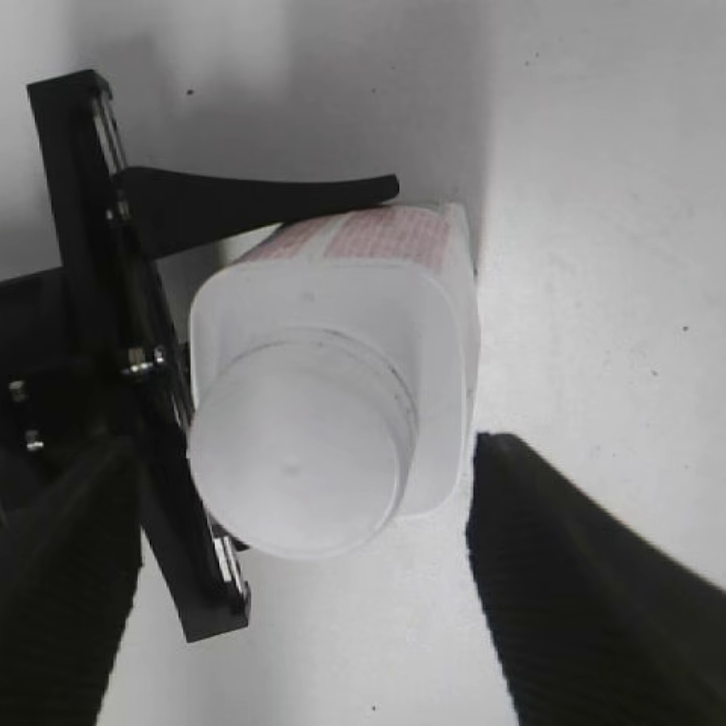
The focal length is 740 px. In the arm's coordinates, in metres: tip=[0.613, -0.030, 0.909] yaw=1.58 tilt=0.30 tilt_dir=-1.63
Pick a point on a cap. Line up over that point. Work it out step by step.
Cap: at (300, 443)
Spot straight below the gripper: (315, 472)
Gap right in the picture ≈ -0.004 m
Gap up in the picture ≈ 0.004 m
Picture right, in the arm's axes = (cos(yaw), sin(yaw)) = (cos(1.58), sin(1.58)) = (-0.009, 1.000)
Picture up, in the arm's axes = (-sin(yaw), cos(yaw)) = (-1.000, -0.009)
Move = gap right × picture right + gap up × picture up = -0.004 × (-0.009, 1.000) + 0.004 × (-1.000, -0.009) = (-0.004, -0.004) m
Goal = tip + move = (0.613, -0.030) + (-0.004, -0.004) = (0.609, -0.034) m
Distance to move = √((-0.004)² + (-0.004)²) = 0.006 m
Already lined up (within 0.02 m)? 0.006 < 0.02, so yes
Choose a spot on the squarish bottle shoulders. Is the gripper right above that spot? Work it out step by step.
Squarish bottle shoulders: at (437, 325)
Spot straight below the gripper: (315, 472)
Gap right in the picture ≈ 0.015 m
Gap up in the picture ≈ 0.017 m
Picture right, in the arm's axes = (cos(yaw), sin(yaw)) = (cos(1.58), sin(1.58)) = (-0.009, 1.000)
Picture up, in the arm's axes = (-sin(yaw), cos(yaw)) = (-1.000, -0.009)
Move = gap right × picture right + gap up × picture up = 0.015 × (-0.009, 1.000) + 0.017 × (-1.000, -0.009) = (-0.017, 0.015) m
Goal = tip + move = (0.613, -0.030) + (-0.017, 0.015) = (0.596, -0.015) m
Distance to move = √((-0.017)² + 0.015²) = 0.023 m
Lined up (within 0.02 m)? 0.023 ≥ 0.02, so no
